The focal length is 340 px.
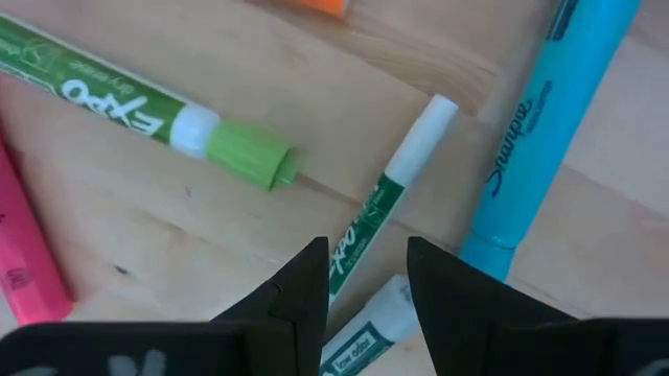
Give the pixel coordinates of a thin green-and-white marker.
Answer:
(378, 212)

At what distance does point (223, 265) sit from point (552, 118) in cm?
12.8

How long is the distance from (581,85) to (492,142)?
29mm

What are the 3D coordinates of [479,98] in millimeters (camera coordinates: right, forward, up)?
(46, 108, 29)

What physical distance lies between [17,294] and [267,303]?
138 mm

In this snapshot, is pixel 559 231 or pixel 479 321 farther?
pixel 559 231

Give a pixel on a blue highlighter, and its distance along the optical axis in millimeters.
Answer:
[545,136], 94 millimeters

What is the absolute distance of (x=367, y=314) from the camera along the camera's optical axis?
12.4cm

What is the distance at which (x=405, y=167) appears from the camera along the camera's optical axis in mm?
112

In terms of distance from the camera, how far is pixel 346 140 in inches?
4.64

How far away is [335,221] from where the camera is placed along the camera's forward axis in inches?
5.03

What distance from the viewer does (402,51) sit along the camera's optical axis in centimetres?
10.7

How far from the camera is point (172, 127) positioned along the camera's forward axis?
0.353ft

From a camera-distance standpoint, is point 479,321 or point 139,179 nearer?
point 479,321

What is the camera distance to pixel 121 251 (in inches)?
5.77

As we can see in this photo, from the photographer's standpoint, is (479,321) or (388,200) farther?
(388,200)

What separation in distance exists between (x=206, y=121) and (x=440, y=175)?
0.08 metres

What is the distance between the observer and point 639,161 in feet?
0.35

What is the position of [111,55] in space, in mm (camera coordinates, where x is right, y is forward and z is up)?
(-80, 120, 48)
